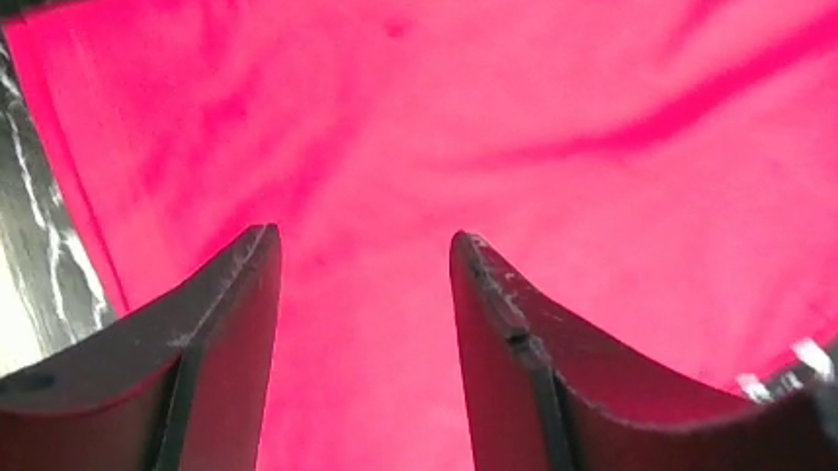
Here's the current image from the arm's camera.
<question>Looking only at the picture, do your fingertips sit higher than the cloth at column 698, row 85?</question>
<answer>no</answer>
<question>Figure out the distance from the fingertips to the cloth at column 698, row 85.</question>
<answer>0.297 metres</answer>
